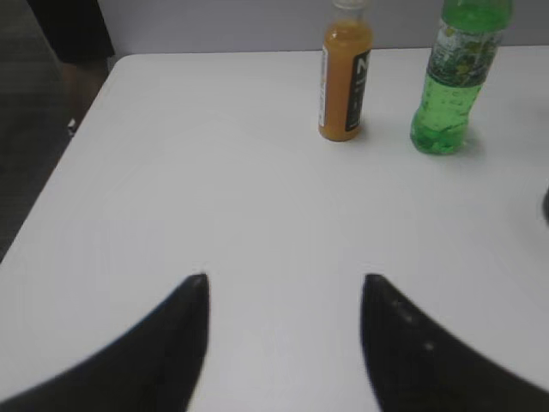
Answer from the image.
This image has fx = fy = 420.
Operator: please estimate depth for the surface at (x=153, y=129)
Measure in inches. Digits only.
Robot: 20.4
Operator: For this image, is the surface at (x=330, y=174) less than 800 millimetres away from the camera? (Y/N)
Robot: Y
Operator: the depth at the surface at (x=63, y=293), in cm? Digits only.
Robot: 36.7
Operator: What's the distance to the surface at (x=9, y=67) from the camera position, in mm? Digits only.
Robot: 1929
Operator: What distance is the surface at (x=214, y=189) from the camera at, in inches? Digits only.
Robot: 17.8
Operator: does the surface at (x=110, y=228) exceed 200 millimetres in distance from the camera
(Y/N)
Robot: Y
